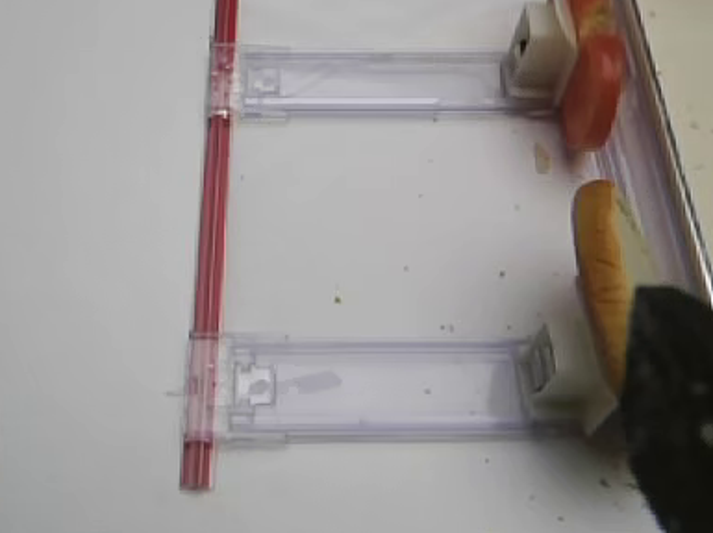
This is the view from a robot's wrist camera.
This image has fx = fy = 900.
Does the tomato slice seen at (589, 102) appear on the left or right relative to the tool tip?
Right.
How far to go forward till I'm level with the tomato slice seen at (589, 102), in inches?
About 8.9 inches.
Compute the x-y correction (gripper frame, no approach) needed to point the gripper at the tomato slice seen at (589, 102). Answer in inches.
Right: 4.4 inches, down: 1.6 inches.
